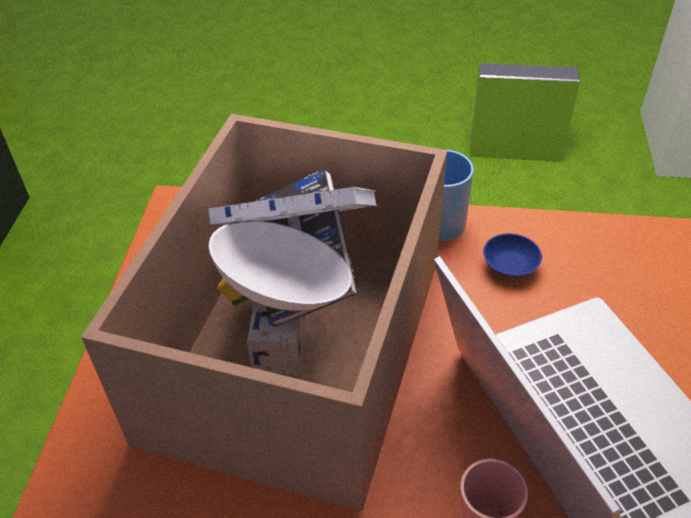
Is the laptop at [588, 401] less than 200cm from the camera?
yes
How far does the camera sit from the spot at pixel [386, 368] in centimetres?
83.9
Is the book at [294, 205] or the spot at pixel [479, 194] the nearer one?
book at [294, 205]
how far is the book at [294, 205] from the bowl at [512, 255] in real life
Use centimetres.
41.2
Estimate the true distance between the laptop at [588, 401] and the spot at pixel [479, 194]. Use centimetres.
161.0
